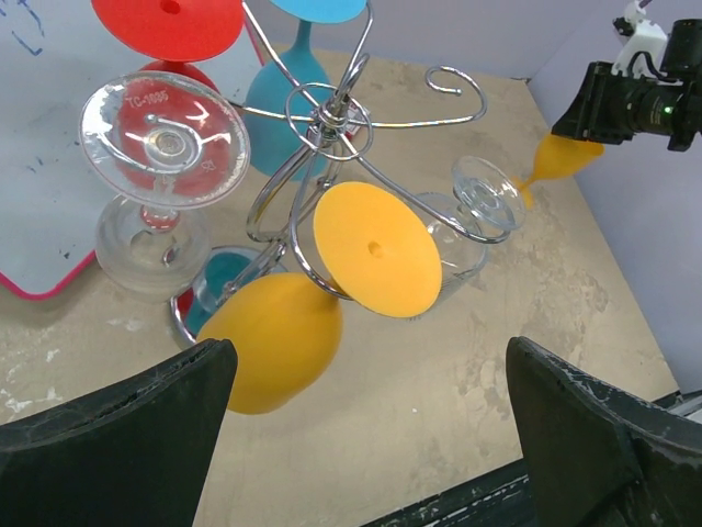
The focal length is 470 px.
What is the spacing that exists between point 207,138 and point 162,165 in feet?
0.079

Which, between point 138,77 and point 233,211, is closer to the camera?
point 138,77

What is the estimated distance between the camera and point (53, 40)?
0.434 m

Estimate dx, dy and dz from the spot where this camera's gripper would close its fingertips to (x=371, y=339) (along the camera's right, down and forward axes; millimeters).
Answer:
(21, 70, 446)

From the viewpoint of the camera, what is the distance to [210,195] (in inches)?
8.43

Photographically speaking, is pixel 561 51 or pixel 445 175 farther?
pixel 561 51

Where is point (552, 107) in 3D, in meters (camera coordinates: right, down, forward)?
(0.444, -0.344, 1.000)

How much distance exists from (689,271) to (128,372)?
0.859 metres

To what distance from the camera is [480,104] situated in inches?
35.92

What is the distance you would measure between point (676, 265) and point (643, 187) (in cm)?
15.5

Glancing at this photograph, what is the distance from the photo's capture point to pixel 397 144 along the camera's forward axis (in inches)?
30.33

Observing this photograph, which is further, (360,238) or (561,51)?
(561,51)

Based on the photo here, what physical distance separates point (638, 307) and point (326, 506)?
670 mm

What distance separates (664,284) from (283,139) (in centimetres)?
75.2

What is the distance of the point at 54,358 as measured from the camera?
466mm

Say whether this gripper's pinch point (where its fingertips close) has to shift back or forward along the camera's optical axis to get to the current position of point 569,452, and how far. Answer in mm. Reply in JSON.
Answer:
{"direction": "back", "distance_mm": 56}

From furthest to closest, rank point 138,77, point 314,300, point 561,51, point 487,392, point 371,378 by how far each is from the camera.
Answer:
1. point 561,51
2. point 487,392
3. point 371,378
4. point 314,300
5. point 138,77

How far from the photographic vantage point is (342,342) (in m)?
0.579

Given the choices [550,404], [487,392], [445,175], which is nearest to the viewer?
[550,404]

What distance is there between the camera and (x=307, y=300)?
270mm

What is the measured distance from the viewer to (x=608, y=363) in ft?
2.389

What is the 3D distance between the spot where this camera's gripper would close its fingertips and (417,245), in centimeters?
10.8

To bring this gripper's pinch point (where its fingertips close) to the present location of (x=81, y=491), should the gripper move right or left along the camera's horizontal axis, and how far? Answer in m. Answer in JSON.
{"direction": "left", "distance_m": 0.049}

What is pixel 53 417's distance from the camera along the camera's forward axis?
88 mm

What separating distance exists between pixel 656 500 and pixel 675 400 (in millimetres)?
885

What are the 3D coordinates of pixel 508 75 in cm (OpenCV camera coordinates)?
(34.7, -41.4, 100.9)

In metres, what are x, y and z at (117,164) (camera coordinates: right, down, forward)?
(-0.097, -0.042, 0.206)
